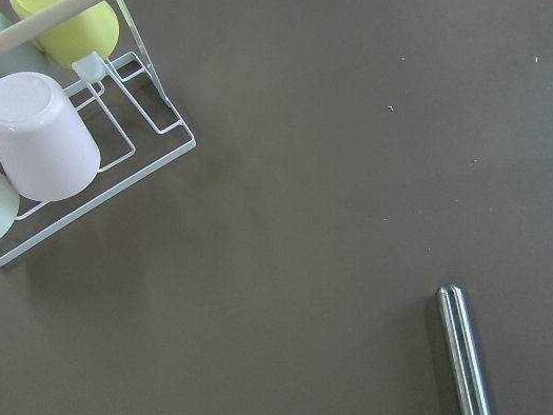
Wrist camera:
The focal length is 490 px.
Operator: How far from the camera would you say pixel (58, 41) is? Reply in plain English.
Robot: In camera coordinates, pixel (58, 41) has a depth of 16.1 in.
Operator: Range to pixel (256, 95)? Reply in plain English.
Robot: Looking through the camera, pixel (256, 95) is about 20.7 in away.
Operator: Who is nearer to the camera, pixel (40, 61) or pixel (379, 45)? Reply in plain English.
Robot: When pixel (40, 61) and pixel (379, 45) are compared by distance to the camera, the closer is pixel (40, 61).
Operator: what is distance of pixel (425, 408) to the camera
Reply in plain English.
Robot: Pixel (425, 408) lies at roughly 16.8 in from the camera.
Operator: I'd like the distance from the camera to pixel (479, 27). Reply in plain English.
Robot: From the lens, pixel (479, 27) is about 21.7 in away.
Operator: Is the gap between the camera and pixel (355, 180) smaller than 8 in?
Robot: No
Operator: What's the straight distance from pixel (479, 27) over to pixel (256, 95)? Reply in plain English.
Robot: Going straight from pixel (479, 27) to pixel (256, 95) covers 10.5 in.
